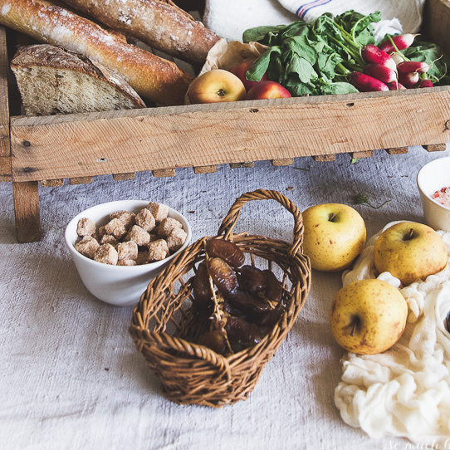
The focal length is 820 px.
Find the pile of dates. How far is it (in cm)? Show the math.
Location: (234, 298)
Edge pixels: (219, 237), (246, 348)
Apparent size = √((246 - 219)² + (348 - 237)²) = 114 px
Real size ≈ 10.5 cm
Distance = focal length × real size / apparent size = 820 × 10.5 / 114 = 75.5 cm
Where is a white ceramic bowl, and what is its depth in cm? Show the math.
Location: (116, 275)
Edge pixels: (114, 303), (119, 202)
Apparent size = √((119 - 114)² + (303 - 202)²) = 101 px
Real size ≈ 10.2 cm
Distance = focal length × real size / apparent size = 820 × 10.2 / 101 = 82.8 cm
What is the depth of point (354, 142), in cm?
94.2
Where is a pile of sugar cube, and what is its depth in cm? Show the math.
Location: (131, 237)
Edge pixels: (75, 243), (185, 231)
Apparent size = √((185 - 75)² + (243 - 231)²) = 111 px
Real size ≈ 11.4 cm
Distance = focal length × real size / apparent size = 820 × 11.4 / 111 = 84.2 cm
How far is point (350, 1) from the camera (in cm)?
127.2
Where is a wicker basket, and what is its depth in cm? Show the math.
Location: (183, 326)
Edge pixels: (161, 388), (297, 208)
Apparent size = √((297 - 161)² + (388 - 208)²) = 226 px
Real size ≈ 20.2 cm
Distance = focal length × real size / apparent size = 820 × 20.2 / 226 = 73.3 cm
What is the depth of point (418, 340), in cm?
77.7
